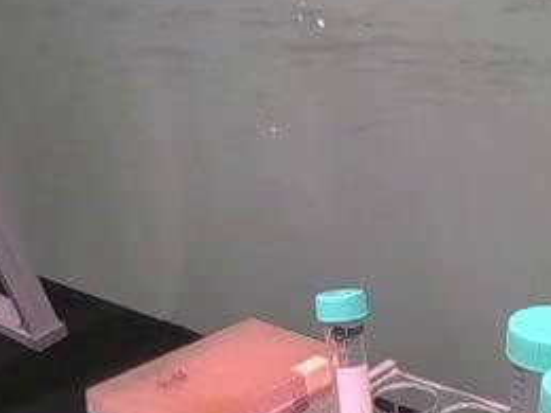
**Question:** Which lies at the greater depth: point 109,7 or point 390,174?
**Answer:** point 109,7

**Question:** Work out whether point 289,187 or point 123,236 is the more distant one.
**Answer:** point 123,236

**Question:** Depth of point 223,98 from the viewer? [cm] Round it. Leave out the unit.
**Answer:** 97

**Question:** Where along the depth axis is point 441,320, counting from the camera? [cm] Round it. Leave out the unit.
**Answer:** 83

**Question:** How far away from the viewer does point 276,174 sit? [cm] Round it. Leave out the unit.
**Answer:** 94

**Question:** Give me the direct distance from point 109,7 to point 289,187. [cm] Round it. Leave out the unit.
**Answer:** 34

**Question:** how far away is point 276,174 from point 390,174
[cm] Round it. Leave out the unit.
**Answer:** 16

